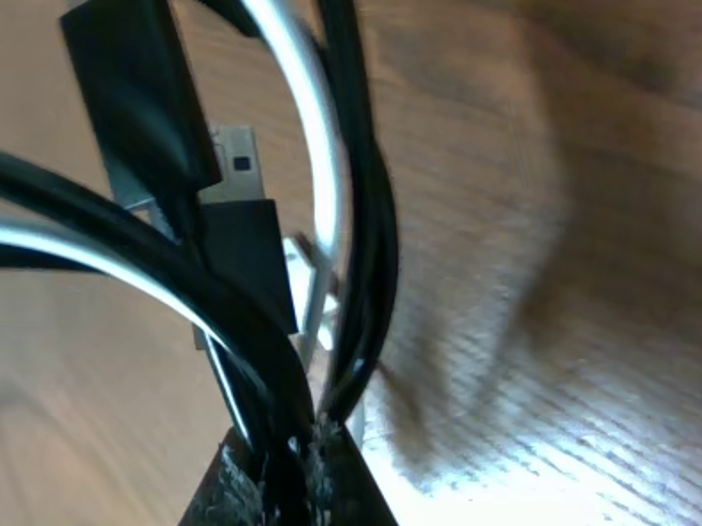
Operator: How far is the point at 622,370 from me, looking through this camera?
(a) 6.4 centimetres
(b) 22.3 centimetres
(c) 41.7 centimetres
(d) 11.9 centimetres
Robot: d
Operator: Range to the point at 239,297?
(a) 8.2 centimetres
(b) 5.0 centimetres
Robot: a
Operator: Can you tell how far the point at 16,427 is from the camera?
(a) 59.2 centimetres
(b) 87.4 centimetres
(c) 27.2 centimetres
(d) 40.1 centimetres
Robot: c
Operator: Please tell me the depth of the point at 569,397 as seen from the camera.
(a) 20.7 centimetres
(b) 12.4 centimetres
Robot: b
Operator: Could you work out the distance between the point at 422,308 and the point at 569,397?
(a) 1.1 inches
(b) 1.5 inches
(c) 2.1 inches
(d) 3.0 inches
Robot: b
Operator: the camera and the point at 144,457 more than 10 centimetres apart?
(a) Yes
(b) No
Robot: a
